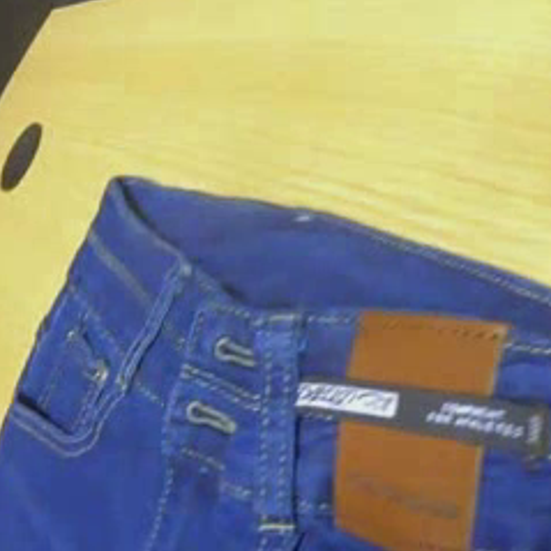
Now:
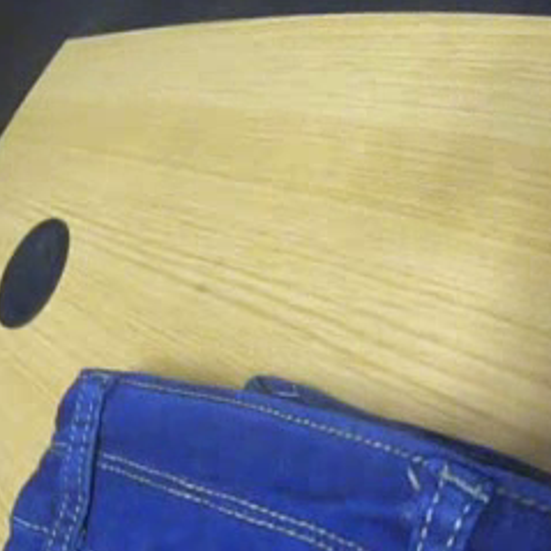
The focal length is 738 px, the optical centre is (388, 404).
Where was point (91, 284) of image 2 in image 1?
[54, 158]
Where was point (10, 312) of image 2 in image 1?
[12, 185]
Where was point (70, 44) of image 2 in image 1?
[56, 12]
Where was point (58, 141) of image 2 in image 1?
[46, 78]
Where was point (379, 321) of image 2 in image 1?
[165, 143]
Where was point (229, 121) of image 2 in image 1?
[128, 54]
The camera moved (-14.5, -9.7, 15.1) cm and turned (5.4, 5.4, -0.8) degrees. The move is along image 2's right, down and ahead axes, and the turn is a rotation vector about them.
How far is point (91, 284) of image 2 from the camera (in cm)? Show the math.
Same point in image 1: (54, 158)
Lens distortion: too large to triangulate
Depth ~ 28.8 cm
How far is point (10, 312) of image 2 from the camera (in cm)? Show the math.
Same point in image 1: (12, 185)
Lens distortion: too large to triangulate
Depth ~ 32.2 cm
